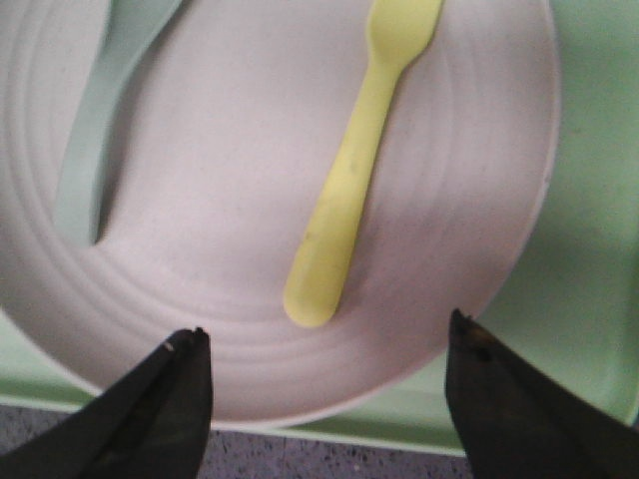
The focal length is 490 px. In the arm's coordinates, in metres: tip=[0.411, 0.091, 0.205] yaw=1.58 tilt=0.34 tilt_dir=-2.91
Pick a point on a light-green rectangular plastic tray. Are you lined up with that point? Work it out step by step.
Light-green rectangular plastic tray: pixel (566, 306)
Where the gripper would land: (343, 301)
Error right in the picture ≈ 0.090 m
Error up in the picture ≈ -0.005 m
Picture right, in the arm's axes = (cos(yaw), sin(yaw)) = (cos(1.58), sin(1.58)) = (-0.009, 1.000)
Picture up, in the arm's axes = (-sin(yaw), cos(yaw)) = (-1.000, -0.009)
Move = error right * picture right + error up * picture up = 0.090 * (-0.009, 1.000) + (-0.005) * (-1.000, -0.009) = (0.004, 0.090) m
Target = tip + move = (0.411, 0.091) + (0.004, 0.090) = (0.415, 0.181) m
Length of the move = sqrt(0.004^2 + 0.090^2) = 0.090 m
Lined up (within 0.02 m)? 0.090 >= 0.02, so no
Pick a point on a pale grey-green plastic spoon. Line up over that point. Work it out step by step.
Pale grey-green plastic spoon: pixel (136, 20)
Where the gripper would land: (343, 301)
Error right in the picture ≈ -0.079 m
Error up in the picture ≈ 0.114 m
Picture right, in the arm's axes = (cos(yaw), sin(yaw)) = (cos(1.58), sin(1.58)) = (-0.009, 1.000)
Picture up, in the arm's axes = (-sin(yaw), cos(yaw)) = (-1.000, -0.009)
Move = error right * picture right + error up * picture up = -0.079 * (-0.009, 1.000) + 0.114 * (-1.000, -0.009) = (-0.113, -0.080) m
Target = tip + move = (0.411, 0.091) + (-0.113, -0.080) = (0.298, 0.011) m
Length of the move = sqrt((-0.113)^2 + (-0.080)^2) = 0.138 m
Lined up before the move (within 0.02 m)? 0.138 >= 0.02, so no
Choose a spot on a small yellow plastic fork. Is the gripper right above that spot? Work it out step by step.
Small yellow plastic fork: pixel (400, 27)
Where the gripper would land: (343, 301)
Error right in the picture ≈ 0.025 m
Error up in the picture ≈ 0.107 m
Picture right, in the arm's axes = (cos(yaw), sin(yaw)) = (cos(1.58), sin(1.58)) = (-0.009, 1.000)
Picture up, in the arm's axes = (-sin(yaw), cos(yaw)) = (-1.000, -0.009)
Move = error right * picture right + error up * picture up = 0.025 * (-0.009, 1.000) + 0.107 * (-1.000, -0.009) = (-0.107, 0.024) m
Target = tip + move = (0.411, 0.091) + (-0.107, 0.024) = (0.304, 0.115) m
Length of the move = sqrt((-0.107)^2 + 0.024^2) = 0.110 m
Lined up (within 0.02 m)? 0.110 >= 0.02, so no
